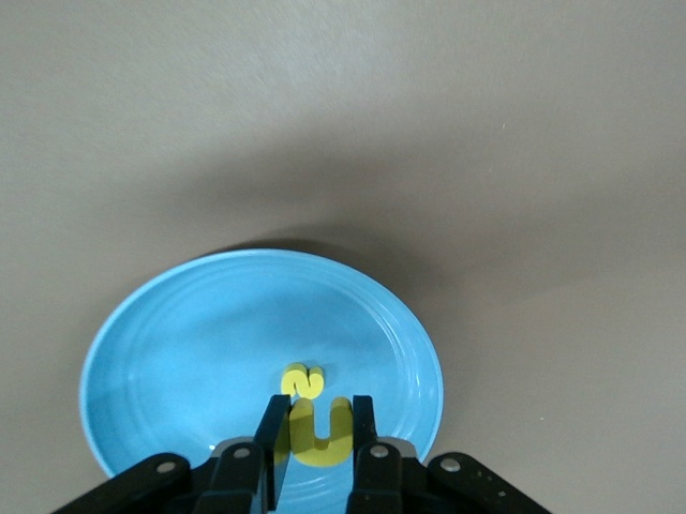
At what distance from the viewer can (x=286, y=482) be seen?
0.901 ft

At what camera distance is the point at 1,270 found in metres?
0.215

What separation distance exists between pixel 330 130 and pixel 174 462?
158 millimetres

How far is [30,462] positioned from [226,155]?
231 mm

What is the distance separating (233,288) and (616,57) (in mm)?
230

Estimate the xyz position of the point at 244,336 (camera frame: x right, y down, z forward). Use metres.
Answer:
(-0.057, 0.043, 0.235)

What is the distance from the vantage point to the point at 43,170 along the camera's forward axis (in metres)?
0.201

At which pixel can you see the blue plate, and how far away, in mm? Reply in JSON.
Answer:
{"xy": [173, 353], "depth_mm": 234}

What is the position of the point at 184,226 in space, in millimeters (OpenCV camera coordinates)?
(-84, -18, 216)

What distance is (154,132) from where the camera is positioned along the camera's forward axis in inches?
7.85

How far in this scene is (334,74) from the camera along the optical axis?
19.8 centimetres

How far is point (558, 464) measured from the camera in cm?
30.1

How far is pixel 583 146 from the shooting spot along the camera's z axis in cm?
22.1

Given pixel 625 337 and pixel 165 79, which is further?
pixel 625 337

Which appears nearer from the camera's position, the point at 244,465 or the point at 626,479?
the point at 244,465

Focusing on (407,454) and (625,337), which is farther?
(625,337)

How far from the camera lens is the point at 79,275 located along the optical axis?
0.721 ft

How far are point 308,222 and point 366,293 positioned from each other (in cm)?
4.9
